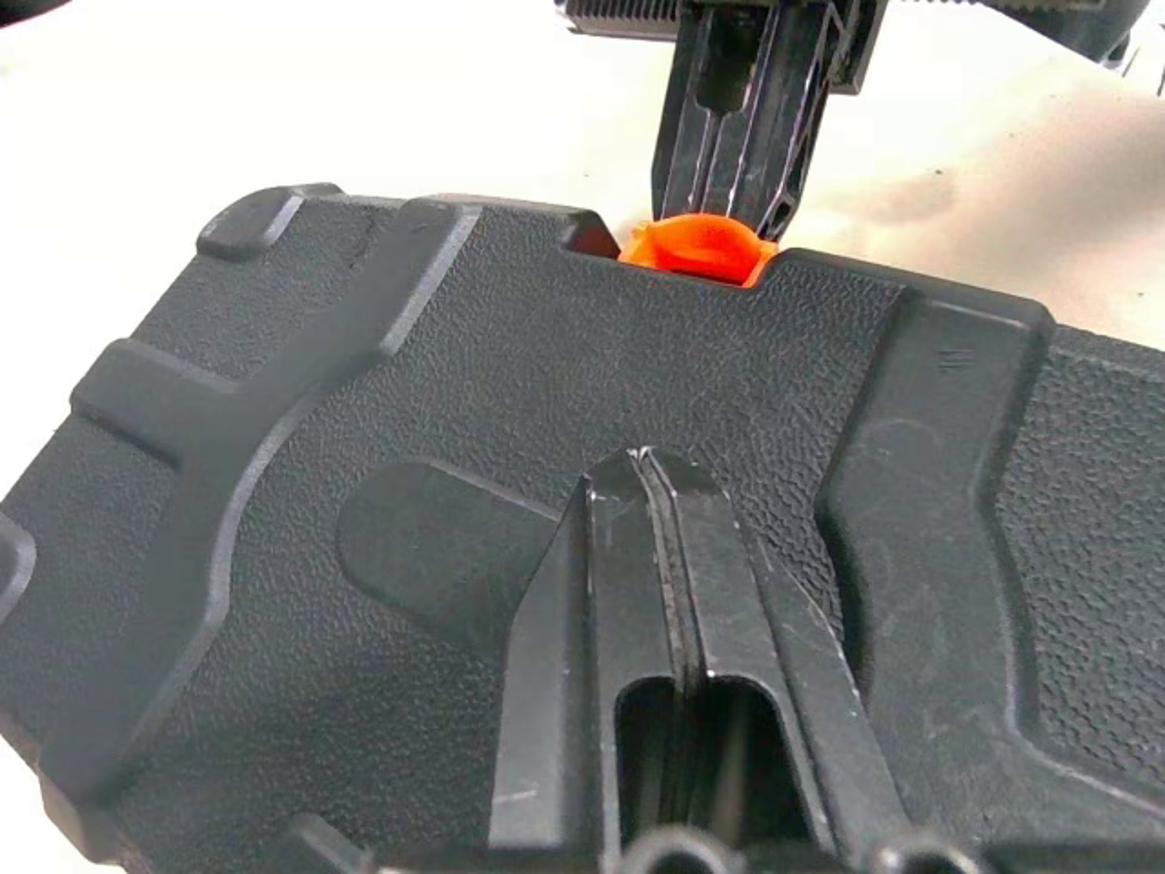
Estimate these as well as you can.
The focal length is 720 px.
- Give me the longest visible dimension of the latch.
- ~30 mm.
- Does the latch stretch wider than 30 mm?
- No.
